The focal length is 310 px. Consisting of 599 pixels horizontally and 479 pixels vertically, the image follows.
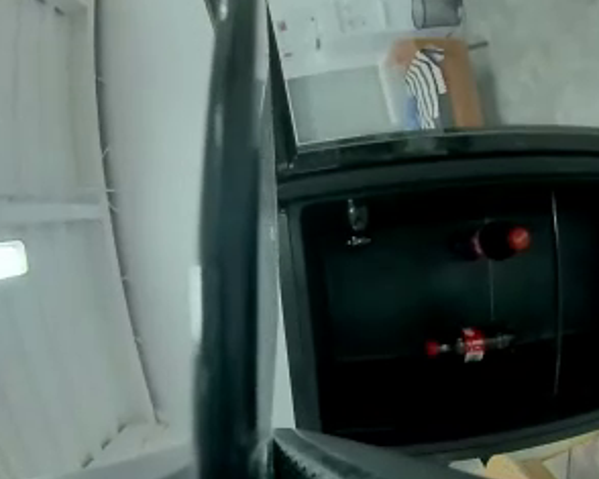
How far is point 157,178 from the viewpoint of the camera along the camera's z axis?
2208 millimetres

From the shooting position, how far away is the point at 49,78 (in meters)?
1.817

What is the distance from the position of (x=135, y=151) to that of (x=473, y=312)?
2.450m

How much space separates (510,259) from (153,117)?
94.93 inches

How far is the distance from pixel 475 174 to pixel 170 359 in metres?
2.671

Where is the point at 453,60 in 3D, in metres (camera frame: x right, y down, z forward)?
(0.700, -0.827, 1.281)

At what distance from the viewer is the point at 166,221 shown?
7.340ft

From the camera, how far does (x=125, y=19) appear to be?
2106 mm

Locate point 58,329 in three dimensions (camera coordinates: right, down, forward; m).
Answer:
(-1.680, 0.579, 1.710)

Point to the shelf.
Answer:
[231, 176]

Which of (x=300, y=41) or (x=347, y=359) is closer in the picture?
(x=347, y=359)

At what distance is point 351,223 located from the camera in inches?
15.20

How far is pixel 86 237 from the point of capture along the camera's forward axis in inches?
83.83

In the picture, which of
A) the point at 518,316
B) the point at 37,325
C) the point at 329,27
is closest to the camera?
the point at 518,316

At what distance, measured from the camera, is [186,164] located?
7.132 ft

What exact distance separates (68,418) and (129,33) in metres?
3.010

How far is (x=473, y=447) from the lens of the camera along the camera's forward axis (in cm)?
31.4

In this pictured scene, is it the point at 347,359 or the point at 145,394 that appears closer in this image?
the point at 347,359
